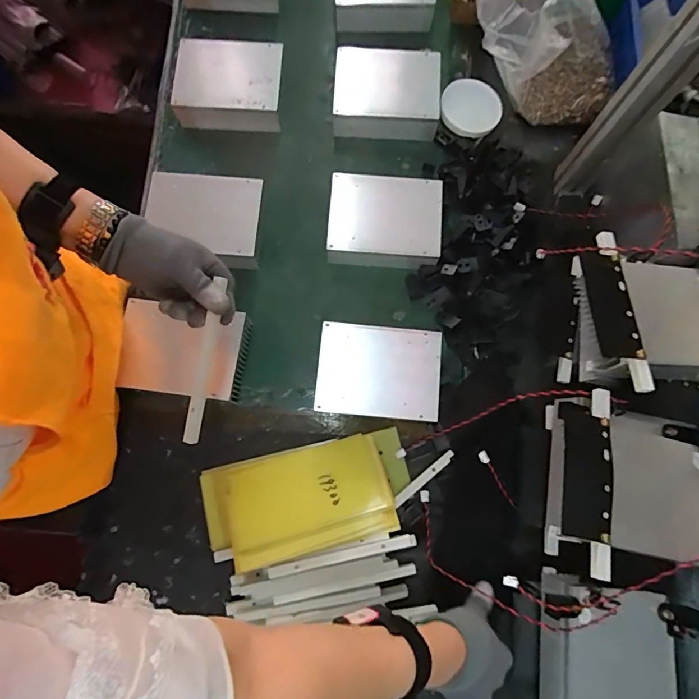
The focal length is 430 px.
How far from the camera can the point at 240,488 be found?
574mm

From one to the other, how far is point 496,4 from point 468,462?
2.079 feet

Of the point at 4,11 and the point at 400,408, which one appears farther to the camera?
the point at 4,11

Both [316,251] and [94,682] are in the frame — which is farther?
[316,251]

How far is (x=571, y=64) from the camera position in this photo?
28.36 inches

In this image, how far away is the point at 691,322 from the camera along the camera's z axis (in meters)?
0.479

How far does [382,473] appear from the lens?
22.71 inches

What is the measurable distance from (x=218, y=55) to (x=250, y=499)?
2.283ft

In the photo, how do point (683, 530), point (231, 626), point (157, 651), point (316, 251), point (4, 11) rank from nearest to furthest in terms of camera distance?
point (157, 651) → point (231, 626) → point (683, 530) → point (316, 251) → point (4, 11)

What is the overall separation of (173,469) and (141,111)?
1.079 meters

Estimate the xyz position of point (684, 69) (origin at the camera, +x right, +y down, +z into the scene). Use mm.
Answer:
(351, -294, 455)

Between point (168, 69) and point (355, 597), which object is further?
point (168, 69)

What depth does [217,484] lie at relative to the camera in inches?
22.79

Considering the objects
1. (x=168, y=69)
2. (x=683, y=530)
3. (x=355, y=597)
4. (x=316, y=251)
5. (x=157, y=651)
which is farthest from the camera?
(x=168, y=69)

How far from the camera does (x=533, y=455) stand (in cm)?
55.5

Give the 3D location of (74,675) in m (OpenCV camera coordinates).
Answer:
(-0.133, 0.158, 0.210)

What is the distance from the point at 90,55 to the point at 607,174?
1.379 metres

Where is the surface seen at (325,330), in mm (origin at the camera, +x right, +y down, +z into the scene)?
(-33, -26, 587)

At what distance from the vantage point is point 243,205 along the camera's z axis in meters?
0.635

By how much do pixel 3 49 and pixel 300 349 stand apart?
4.110ft

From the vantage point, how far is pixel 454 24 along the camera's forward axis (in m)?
0.776

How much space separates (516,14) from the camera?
23.67 inches

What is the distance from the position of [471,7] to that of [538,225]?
41.7 centimetres
